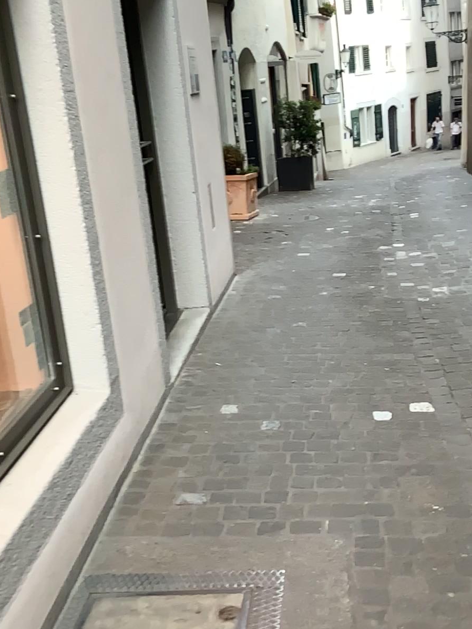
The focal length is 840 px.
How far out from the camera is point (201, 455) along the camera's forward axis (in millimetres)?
3448

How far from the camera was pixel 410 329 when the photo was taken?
485 centimetres

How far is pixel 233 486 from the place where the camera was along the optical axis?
10.3 ft

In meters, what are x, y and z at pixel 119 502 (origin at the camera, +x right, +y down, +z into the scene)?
(-0.43, 0.70, 3.10)

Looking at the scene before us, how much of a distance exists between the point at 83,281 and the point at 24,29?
0.88 metres

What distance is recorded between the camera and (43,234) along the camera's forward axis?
298 centimetres

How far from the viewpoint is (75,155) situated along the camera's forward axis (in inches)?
117

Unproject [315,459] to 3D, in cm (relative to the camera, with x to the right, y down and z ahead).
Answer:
(32, 57, 332)

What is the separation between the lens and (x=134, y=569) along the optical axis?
264 centimetres

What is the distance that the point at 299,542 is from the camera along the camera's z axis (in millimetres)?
2721

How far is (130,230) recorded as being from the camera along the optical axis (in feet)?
11.8

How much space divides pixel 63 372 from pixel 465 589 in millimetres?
1604

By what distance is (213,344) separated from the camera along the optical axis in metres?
4.92

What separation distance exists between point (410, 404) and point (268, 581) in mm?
1502

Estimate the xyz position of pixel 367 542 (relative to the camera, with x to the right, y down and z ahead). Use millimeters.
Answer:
(422, 732, 2694)
